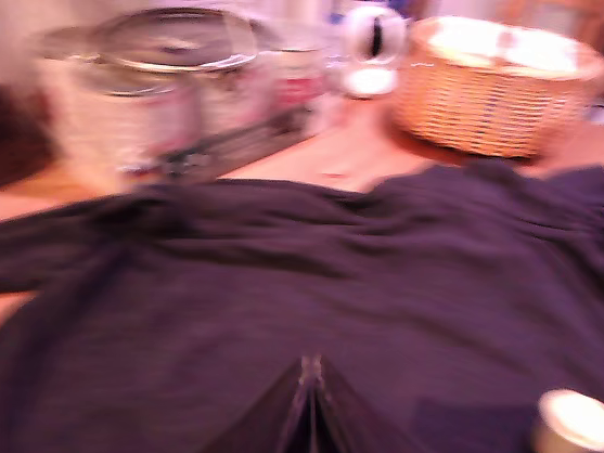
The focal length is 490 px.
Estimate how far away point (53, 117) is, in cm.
52.3
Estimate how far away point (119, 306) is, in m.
0.394
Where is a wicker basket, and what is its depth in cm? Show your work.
Pixel: (493, 92)
Edge pixels: (398, 74), (585, 105)
Size in pixels = √((585 - 398)² + (105 - 74)²) = 190 px
Real size ≈ 22.1 cm
Distance from the camera = focal length × real size / size in pixels = 490 × 22.1 / 190 = 57.0 cm
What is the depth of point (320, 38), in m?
0.625
